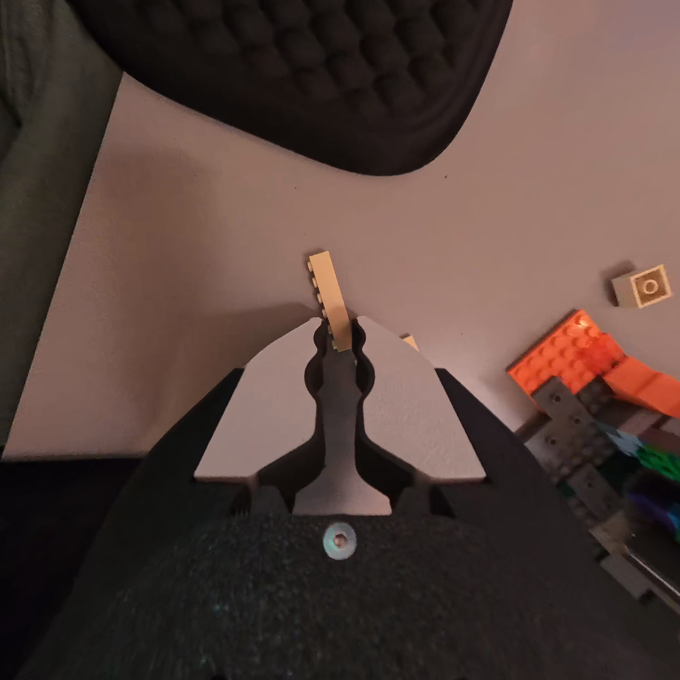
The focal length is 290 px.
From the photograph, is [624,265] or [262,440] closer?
[262,440]

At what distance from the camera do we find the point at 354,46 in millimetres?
118

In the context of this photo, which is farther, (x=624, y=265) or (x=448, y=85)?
(x=624, y=265)

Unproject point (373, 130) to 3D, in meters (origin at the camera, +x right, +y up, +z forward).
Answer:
(0.014, 0.090, 0.122)

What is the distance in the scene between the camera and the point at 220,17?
11.5 centimetres

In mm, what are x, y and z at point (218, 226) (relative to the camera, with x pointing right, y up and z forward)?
(-60, 56, 142)

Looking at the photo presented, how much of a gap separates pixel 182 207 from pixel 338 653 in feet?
0.549

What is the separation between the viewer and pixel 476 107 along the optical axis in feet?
0.454

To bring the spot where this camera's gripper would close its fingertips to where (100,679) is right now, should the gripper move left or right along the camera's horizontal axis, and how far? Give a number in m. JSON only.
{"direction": "left", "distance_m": 0.031}

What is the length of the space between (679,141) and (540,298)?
10.1 centimetres

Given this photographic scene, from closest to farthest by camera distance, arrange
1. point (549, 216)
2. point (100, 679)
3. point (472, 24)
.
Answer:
point (100, 679), point (472, 24), point (549, 216)

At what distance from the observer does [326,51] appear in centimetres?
11.8

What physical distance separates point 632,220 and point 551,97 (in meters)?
0.073

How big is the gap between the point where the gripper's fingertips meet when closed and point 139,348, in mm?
104

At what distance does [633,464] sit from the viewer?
0.487ft

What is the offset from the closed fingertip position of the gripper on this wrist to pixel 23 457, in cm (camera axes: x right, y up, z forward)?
(-16.8, -7.1, 0.7)

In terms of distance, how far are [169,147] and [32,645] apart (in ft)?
0.827

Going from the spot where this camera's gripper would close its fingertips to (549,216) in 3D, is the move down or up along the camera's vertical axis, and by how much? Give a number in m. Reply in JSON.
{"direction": "up", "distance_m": 0.053}

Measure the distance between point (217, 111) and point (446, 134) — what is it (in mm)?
104

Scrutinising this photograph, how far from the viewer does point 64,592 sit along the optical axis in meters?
0.138

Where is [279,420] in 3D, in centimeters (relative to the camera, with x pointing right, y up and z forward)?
(-1.6, -2.2, 7.6)

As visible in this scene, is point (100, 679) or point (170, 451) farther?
point (170, 451)

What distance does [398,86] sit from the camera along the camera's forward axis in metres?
0.119

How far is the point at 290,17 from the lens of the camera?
116 millimetres

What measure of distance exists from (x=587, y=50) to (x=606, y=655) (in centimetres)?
22.2

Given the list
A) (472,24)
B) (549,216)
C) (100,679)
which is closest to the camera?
(100,679)

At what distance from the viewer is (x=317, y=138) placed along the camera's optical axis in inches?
5.02
